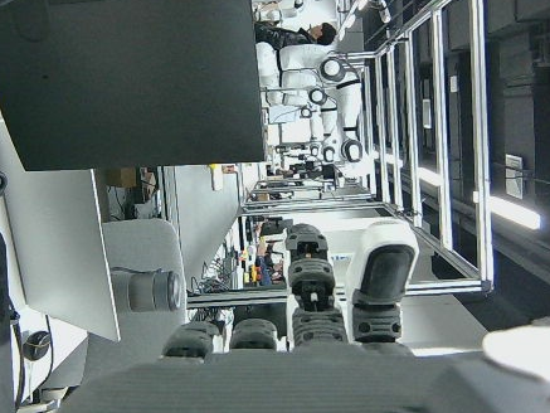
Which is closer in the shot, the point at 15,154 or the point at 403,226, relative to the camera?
the point at 403,226

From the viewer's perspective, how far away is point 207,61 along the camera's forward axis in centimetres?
64.5

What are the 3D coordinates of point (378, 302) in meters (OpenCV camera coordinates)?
(0.036, 0.033, 0.206)

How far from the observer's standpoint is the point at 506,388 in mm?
76

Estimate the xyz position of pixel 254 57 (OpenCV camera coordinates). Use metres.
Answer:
(-0.022, -0.165, 0.640)

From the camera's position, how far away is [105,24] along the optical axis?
0.634m

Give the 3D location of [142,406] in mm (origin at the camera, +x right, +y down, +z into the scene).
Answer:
(-21, 31, 92)

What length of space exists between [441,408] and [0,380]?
2.636 ft

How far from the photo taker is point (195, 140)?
70.1 centimetres

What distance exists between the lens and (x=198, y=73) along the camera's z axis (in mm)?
653

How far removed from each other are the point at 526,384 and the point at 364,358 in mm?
31

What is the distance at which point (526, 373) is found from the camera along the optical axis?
0.266ft

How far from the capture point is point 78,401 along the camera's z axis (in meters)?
0.094

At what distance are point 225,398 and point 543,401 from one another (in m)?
0.045

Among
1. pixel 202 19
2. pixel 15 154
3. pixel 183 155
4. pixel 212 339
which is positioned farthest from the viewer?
pixel 15 154

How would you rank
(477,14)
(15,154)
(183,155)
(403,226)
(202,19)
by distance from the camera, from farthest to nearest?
(477,14) → (15,154) → (183,155) → (202,19) → (403,226)

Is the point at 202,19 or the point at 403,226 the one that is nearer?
the point at 403,226

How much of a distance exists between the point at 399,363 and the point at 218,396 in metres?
0.031

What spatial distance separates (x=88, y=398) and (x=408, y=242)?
13.0 centimetres

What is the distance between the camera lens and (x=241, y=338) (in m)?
0.194

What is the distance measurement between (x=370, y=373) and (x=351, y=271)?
12.7 centimetres

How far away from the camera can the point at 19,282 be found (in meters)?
0.863

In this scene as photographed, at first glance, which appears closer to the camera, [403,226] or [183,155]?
[403,226]
